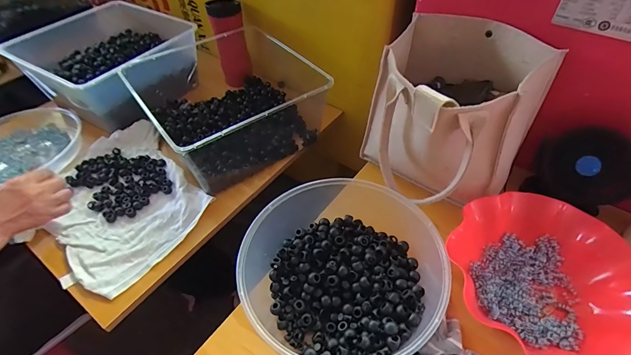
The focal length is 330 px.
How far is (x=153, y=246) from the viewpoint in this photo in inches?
21.54

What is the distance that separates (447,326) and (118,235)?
521 millimetres

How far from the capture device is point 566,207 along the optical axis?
0.447 m

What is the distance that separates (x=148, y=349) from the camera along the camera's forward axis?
0.802 metres

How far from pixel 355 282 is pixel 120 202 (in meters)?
0.447

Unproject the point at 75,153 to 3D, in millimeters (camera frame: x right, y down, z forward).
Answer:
(-475, -47, 675)

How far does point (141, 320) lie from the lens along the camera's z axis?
770mm

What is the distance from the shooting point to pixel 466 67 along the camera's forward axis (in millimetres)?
535

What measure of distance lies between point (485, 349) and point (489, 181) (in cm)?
21.7

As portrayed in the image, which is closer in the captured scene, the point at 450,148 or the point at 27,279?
the point at 450,148

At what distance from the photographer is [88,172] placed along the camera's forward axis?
649mm

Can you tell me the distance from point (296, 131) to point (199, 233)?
0.954ft

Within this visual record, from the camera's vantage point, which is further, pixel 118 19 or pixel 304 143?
pixel 118 19

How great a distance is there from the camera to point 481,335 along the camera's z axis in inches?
15.86

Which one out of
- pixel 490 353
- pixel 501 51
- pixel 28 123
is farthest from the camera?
pixel 28 123

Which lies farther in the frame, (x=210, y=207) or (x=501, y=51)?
(x=210, y=207)

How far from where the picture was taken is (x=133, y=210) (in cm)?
59.2

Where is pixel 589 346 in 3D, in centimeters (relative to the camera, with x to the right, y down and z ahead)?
(31.1, 19.2, 36.9)

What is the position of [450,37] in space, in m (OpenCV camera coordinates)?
(0.207, -0.215, 0.513)

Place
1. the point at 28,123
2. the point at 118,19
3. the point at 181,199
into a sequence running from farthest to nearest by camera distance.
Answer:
the point at 118,19 → the point at 28,123 → the point at 181,199

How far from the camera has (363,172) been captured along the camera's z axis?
599 mm

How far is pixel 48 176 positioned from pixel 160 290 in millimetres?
363

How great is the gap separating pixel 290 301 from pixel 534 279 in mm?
325
